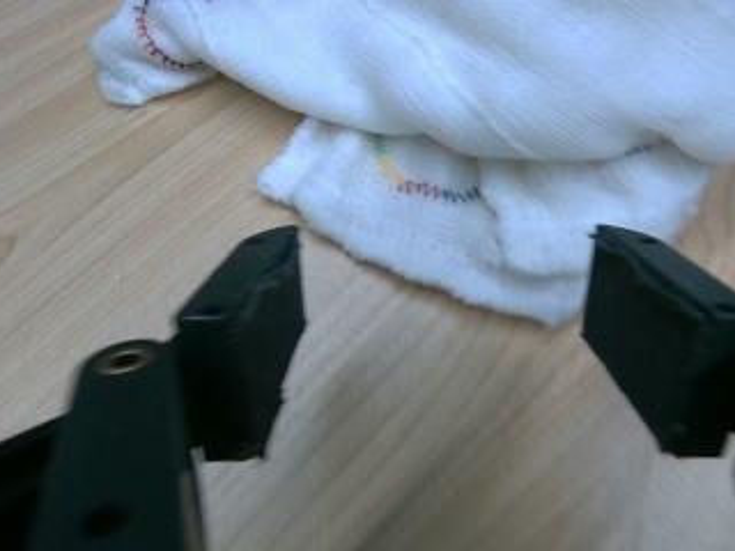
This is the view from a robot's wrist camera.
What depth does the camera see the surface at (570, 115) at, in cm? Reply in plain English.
The z-distance from the camera to the surface at (570, 115) is 12 centimetres.
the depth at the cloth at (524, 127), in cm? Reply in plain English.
Along the camera's viewing axis, the cloth at (524, 127) is 12 centimetres out.
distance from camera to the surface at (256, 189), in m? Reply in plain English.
The camera is separated from the surface at (256, 189) by 0.15 metres.
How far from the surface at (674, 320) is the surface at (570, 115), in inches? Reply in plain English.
The estimated distance from the surface at (674, 320) to the surface at (570, 115) is 3 inches.
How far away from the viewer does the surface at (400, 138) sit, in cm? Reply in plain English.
The surface at (400, 138) has a depth from the camera of 14 centimetres.
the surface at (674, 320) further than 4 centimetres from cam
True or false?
true
